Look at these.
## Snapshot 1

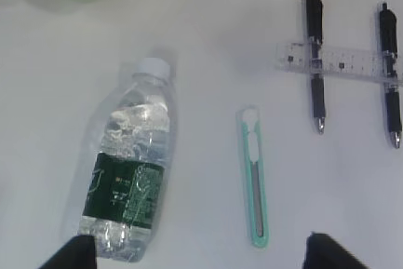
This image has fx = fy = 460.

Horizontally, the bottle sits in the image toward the left.
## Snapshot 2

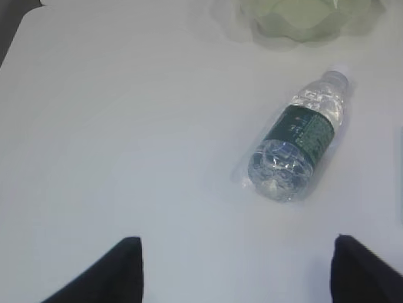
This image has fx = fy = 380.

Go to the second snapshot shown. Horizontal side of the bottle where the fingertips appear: left
